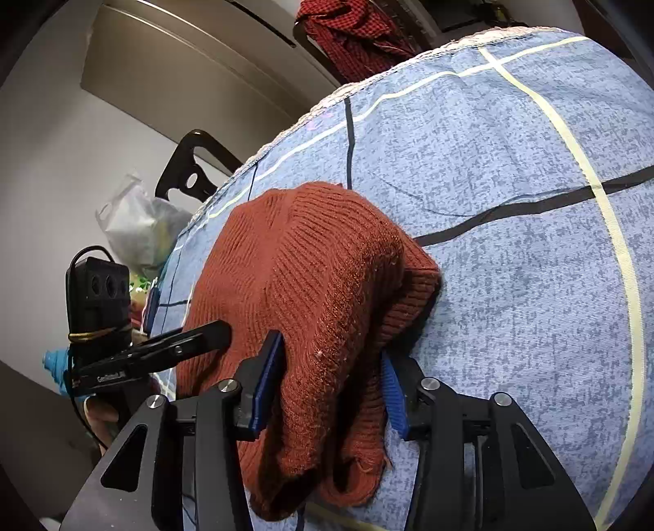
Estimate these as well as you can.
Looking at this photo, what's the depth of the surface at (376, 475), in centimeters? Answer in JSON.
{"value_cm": 8}
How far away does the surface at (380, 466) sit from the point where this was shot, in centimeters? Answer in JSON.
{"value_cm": 9}
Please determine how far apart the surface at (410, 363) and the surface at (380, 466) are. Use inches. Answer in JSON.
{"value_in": 2}
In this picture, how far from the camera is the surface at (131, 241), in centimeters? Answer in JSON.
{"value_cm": 69}
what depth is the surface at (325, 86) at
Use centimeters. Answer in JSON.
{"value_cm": 95}
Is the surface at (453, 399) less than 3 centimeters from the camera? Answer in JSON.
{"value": false}
